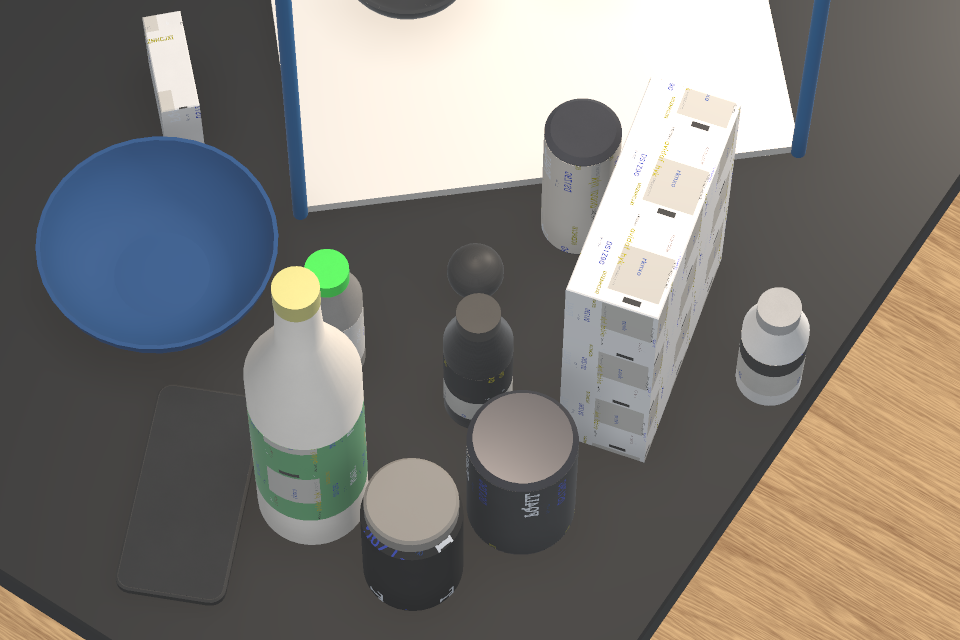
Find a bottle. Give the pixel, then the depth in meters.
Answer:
[773, 348], 2.494 meters

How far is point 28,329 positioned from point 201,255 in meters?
0.132

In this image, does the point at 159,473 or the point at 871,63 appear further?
the point at 871,63

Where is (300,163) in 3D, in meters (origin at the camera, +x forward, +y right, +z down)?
(2.560, -0.124, -0.108)

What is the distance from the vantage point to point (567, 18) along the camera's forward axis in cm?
269.7

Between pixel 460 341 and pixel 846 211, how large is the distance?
335 millimetres

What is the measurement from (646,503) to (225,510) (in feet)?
0.941

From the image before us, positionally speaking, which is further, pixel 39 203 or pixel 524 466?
pixel 39 203

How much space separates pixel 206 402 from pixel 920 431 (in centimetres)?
113.9

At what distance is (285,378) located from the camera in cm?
232.5

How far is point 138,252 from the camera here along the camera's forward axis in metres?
2.612

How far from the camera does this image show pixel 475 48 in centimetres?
268.5

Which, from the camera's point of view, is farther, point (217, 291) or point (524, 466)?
point (217, 291)

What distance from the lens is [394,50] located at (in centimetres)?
268.4

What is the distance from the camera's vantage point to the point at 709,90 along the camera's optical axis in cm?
267.0

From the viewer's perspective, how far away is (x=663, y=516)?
252.4cm

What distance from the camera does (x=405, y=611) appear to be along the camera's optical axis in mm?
2491

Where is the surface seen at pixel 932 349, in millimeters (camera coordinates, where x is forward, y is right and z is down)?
(3556, 435, 28)

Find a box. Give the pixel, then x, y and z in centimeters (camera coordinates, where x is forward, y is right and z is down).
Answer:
(173, 76), at (260.6, -21.6, -17.1)
